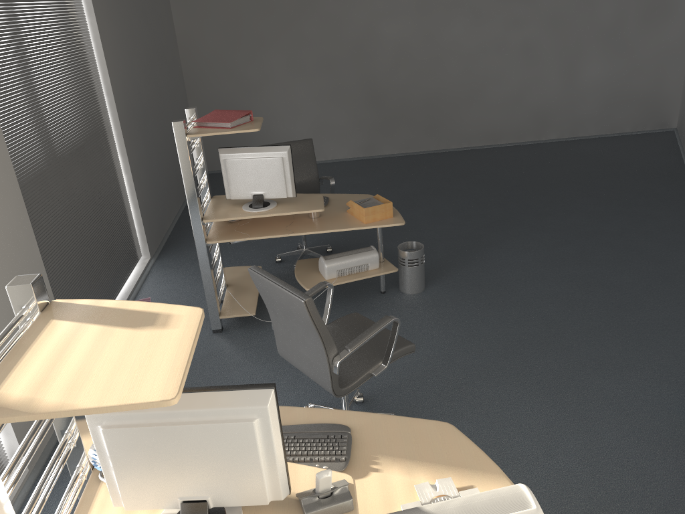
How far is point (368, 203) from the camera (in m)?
4.316
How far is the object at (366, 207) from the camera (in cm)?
431.3
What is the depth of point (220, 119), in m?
3.997
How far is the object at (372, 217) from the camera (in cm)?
433.6
